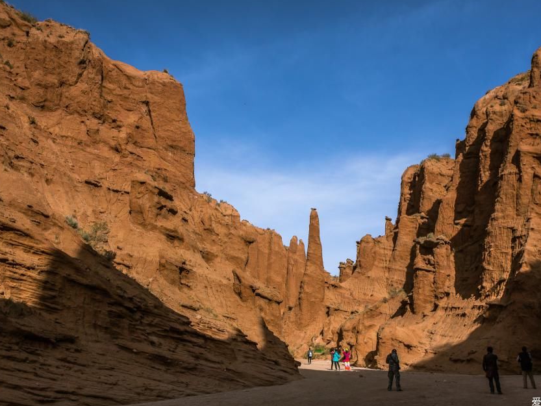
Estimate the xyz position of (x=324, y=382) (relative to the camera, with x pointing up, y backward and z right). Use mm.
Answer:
(-8689, -25132, 2598)

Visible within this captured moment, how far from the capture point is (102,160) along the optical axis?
2906 centimetres

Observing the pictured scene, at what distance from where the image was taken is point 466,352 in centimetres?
3472

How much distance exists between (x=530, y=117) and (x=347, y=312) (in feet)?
135

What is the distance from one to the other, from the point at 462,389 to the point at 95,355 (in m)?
12.7

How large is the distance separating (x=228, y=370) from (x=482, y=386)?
394 inches

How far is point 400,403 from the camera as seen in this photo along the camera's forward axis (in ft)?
50.0

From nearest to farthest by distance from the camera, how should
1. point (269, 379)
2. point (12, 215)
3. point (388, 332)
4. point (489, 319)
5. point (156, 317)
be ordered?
1. point (12, 215)
2. point (156, 317)
3. point (269, 379)
4. point (489, 319)
5. point (388, 332)

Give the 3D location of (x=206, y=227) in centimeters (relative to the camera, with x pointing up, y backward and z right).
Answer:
(-169, -3640, -447)

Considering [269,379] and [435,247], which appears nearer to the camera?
[269,379]

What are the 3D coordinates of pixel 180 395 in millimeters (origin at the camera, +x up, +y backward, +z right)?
(-6394, -17173, -2996)

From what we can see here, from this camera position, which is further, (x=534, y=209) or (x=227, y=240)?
(x=227, y=240)

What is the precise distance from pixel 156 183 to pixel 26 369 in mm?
17407

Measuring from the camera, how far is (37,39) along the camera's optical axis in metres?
28.9

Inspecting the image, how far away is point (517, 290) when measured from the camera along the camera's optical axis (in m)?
34.2

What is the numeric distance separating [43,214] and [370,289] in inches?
2429

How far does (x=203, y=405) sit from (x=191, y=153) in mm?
24290

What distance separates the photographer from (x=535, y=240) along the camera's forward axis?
3591cm

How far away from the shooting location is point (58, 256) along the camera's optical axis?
1684 centimetres

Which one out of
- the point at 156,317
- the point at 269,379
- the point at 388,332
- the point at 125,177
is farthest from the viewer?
the point at 388,332

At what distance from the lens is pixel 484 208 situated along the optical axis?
4398 cm

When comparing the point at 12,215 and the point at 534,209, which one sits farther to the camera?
the point at 534,209

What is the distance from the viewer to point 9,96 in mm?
26570
